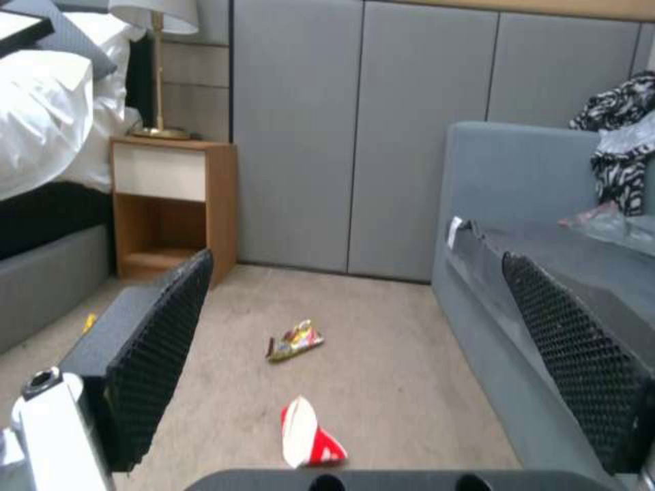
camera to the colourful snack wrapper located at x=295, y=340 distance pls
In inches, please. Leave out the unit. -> 38.5
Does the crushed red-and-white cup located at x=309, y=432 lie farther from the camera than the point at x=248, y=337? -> No
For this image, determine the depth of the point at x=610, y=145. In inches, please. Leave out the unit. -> 45.3
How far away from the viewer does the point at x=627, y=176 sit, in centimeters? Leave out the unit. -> 108.5
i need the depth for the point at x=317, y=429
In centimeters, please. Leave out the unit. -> 62.9
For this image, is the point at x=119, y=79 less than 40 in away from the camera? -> No
